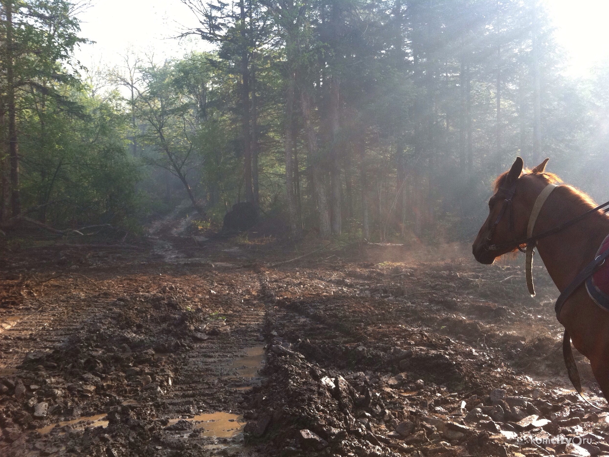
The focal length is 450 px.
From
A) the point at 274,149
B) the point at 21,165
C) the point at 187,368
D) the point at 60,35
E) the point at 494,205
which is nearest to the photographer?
the point at 494,205

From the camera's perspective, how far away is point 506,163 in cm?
3124

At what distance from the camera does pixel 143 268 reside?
17.2 meters

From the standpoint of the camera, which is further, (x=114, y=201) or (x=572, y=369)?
(x=114, y=201)

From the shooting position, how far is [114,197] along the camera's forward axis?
26510mm

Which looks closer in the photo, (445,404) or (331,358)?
(445,404)

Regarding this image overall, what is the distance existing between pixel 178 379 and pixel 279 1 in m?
23.2

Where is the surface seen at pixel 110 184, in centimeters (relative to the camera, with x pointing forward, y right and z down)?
(2628, -1127, -258)

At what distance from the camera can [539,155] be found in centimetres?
2461

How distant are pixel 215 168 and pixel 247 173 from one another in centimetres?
517

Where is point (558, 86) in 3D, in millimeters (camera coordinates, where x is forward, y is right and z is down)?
(29641, 16654, -9295)

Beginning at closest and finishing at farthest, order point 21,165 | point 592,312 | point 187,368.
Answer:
point 592,312, point 187,368, point 21,165

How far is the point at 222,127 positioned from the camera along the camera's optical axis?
122ft

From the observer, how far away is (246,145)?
104 feet

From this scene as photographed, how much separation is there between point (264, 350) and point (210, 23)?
77.7ft

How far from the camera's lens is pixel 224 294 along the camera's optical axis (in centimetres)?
1230

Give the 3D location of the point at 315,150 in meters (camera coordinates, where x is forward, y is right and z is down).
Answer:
(24.33, 0.59, -4.20)

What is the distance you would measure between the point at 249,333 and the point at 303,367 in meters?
2.90

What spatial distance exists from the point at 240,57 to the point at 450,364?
2938 centimetres

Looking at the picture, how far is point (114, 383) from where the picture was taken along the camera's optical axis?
5.80m

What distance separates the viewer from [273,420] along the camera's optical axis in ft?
14.4

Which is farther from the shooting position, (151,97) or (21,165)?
(151,97)

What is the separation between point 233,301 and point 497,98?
26.6 meters
